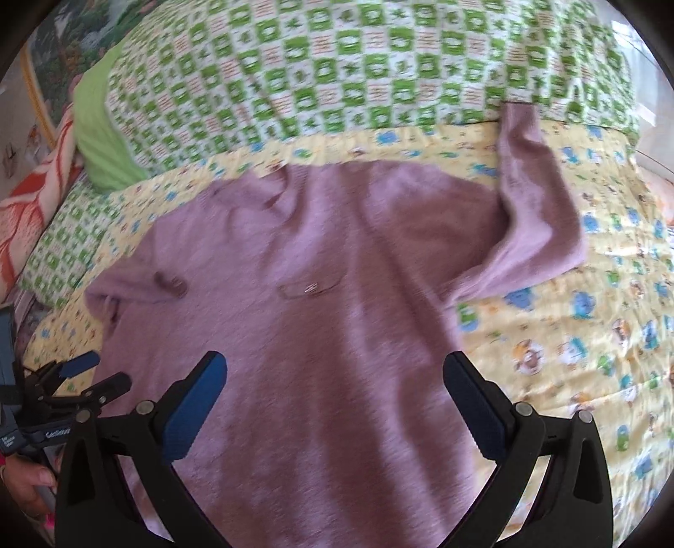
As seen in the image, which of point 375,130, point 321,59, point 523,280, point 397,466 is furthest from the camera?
point 375,130

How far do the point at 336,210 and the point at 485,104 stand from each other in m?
0.315

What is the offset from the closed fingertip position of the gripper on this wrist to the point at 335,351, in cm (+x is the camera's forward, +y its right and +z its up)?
(8.0, 0.0, -2.4)

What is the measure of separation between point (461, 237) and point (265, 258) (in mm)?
223

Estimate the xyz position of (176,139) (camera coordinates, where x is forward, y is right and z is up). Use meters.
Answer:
(0.431, -0.345, 0.303)

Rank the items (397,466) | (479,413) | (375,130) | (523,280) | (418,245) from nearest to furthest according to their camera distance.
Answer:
(479,413)
(397,466)
(523,280)
(418,245)
(375,130)

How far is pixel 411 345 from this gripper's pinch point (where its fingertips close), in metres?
0.090

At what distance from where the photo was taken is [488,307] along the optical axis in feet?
0.664

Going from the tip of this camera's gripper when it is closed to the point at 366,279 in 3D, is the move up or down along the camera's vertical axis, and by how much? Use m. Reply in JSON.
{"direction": "up", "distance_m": 0.035}

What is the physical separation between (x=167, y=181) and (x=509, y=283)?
649mm

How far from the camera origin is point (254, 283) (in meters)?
0.293

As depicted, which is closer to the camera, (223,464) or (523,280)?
(223,464)

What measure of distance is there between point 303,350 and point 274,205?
0.196 meters

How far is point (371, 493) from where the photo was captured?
0.126 metres

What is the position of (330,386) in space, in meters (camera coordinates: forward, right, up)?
(0.190, -0.003, -0.084)

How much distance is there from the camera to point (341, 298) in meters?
0.246

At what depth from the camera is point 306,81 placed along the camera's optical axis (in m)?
0.333

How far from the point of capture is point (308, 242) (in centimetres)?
30.0

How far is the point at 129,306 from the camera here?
30.7 centimetres

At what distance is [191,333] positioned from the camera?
265mm

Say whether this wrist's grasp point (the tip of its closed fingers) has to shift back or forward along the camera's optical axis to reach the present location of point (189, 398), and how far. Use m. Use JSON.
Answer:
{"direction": "back", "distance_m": 0.058}

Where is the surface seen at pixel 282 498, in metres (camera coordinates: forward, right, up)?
(0.137, -0.038, -0.162)

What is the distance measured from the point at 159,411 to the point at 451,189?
12.42 inches

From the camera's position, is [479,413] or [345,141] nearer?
[479,413]

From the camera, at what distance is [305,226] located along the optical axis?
0.990 ft

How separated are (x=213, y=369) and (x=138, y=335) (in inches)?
11.53

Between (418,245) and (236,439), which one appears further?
(418,245)
